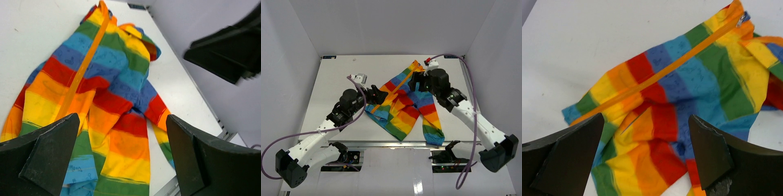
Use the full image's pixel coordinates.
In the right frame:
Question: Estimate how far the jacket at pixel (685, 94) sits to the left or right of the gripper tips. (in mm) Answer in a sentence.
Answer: The lateral shift required before the jaws line up with the jacket at pixel (685, 94) is 77 mm to the right.

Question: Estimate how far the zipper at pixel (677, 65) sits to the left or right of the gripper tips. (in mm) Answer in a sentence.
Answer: The lateral shift required before the jaws line up with the zipper at pixel (677, 65) is 64 mm to the right.

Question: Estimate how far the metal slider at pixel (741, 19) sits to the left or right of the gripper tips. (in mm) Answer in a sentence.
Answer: The lateral shift required before the jaws line up with the metal slider at pixel (741, 19) is 193 mm to the right.

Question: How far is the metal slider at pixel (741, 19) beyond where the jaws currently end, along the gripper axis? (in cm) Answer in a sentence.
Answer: Only counting the approach direction, the metal slider at pixel (741, 19) is forward of the fingertip plane by 26.3 cm.

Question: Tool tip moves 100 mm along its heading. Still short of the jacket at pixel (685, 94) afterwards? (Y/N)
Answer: Y

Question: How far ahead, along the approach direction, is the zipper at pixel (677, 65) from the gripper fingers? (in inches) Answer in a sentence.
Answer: To be level with the zipper at pixel (677, 65), the gripper must still advance 8.8 in.

